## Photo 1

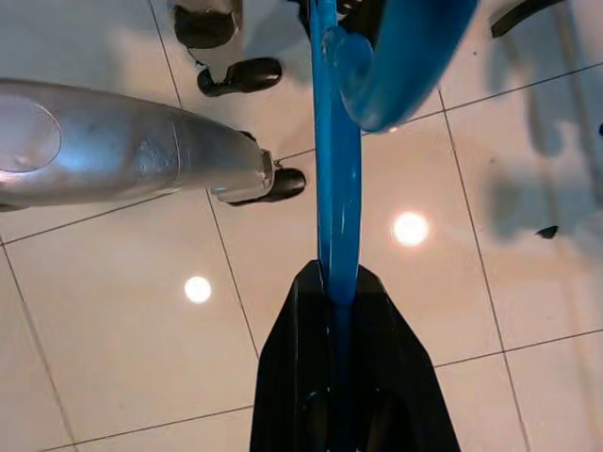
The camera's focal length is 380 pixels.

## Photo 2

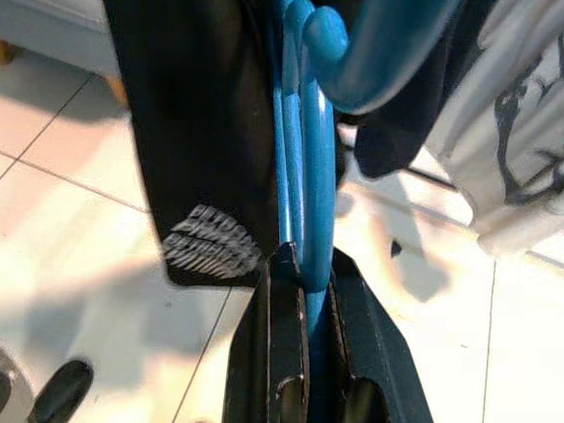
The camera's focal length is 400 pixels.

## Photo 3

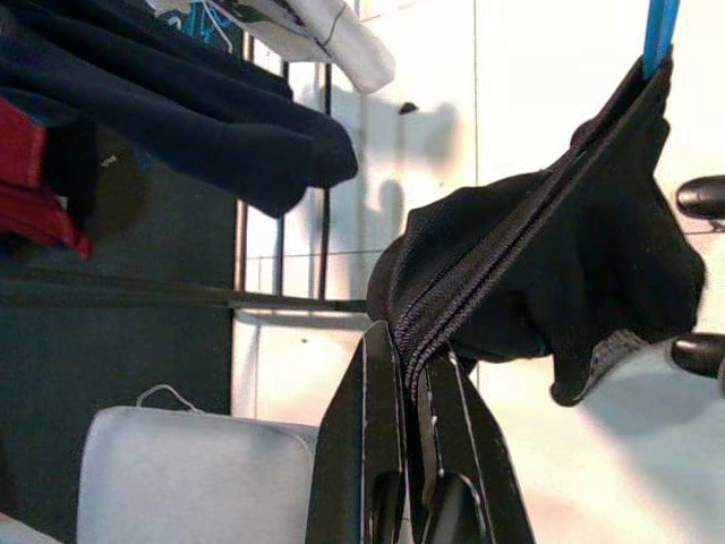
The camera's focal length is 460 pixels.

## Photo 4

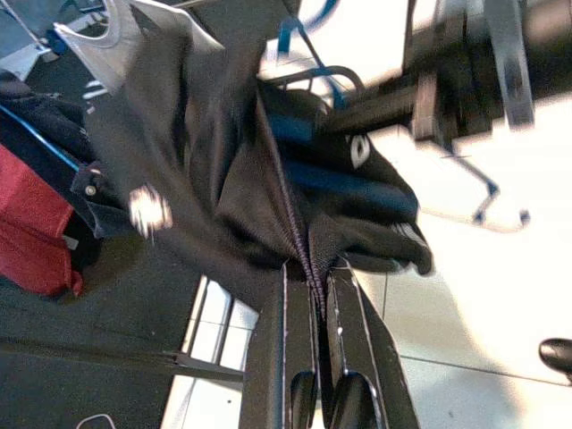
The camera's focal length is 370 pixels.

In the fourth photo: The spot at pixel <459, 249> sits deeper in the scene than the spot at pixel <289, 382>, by 822 mm.
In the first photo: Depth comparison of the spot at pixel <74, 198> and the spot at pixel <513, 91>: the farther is the spot at pixel <513, 91>.
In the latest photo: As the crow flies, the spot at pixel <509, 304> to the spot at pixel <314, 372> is 891 mm.
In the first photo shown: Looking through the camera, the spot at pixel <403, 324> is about 76 mm away.
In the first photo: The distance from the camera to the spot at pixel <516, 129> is 753 mm.
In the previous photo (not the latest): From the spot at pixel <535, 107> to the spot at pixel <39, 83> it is 760 mm.
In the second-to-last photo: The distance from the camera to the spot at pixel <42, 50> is 408 mm.
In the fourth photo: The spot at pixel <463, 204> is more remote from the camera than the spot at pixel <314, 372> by 867 mm.
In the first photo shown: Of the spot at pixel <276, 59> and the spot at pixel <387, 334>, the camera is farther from the spot at pixel <276, 59>.
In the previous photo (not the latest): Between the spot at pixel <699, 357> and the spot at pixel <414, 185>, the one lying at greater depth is the spot at pixel <414, 185>.
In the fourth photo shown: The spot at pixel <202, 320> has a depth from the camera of 1167 mm.
